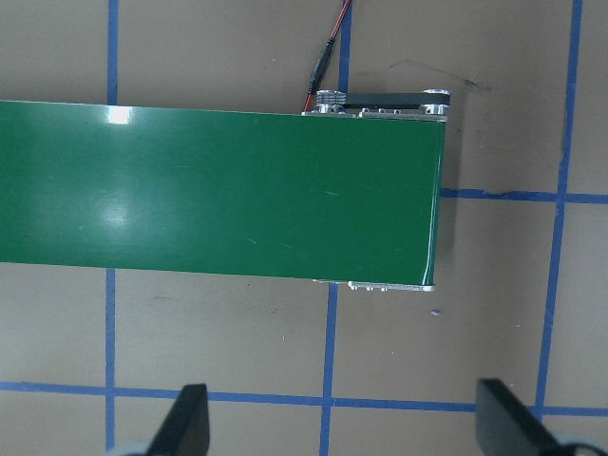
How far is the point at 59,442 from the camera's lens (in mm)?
500

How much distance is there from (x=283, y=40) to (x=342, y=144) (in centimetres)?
14.4

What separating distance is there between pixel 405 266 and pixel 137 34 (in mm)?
360

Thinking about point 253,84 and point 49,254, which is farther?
point 253,84

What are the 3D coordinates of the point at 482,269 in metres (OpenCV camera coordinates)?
(0.189, 0.045, 0.477)

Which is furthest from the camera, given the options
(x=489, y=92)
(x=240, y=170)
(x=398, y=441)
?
(x=398, y=441)

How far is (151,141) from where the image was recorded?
0.40m

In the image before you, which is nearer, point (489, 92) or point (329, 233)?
point (329, 233)

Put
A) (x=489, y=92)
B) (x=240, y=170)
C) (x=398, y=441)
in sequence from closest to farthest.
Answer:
(x=240, y=170) < (x=489, y=92) < (x=398, y=441)

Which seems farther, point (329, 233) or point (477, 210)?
point (477, 210)

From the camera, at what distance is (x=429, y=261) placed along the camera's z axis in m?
0.41

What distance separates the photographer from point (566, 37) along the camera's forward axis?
452 mm

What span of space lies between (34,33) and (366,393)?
0.53 m

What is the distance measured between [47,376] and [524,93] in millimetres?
606

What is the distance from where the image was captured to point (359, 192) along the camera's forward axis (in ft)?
1.32

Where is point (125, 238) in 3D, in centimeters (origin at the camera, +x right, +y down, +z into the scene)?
(-16.9, 1.1, 40.7)

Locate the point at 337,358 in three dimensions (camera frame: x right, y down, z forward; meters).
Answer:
(0.033, 0.146, 0.488)

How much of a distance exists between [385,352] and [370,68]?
306 millimetres

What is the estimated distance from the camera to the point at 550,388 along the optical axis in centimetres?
48.9

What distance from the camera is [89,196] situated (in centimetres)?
40.5

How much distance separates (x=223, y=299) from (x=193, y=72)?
0.800ft

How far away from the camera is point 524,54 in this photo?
17.88 inches

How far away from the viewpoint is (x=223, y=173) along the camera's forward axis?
0.40 m
